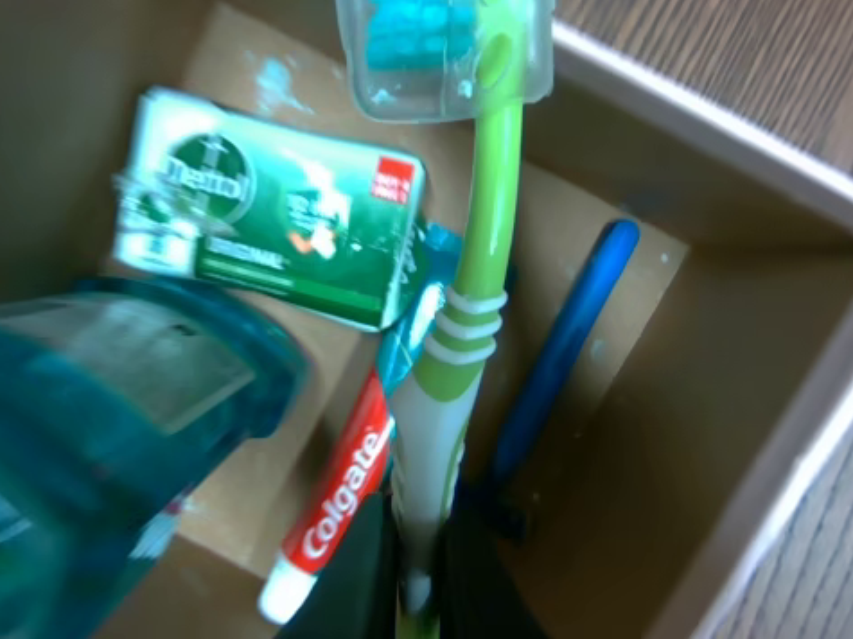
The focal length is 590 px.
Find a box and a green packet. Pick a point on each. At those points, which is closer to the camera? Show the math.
Box: at (735, 146), depth ≈ 9.8 cm
Green packet: at (268, 209), depth ≈ 17.2 cm
Comparison: 9.8 < 17.2
Closer: box
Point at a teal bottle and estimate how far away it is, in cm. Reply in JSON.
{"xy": [33, 440], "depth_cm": 9.1}
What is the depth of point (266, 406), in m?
0.165
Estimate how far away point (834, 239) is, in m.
0.113
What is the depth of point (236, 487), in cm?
21.6
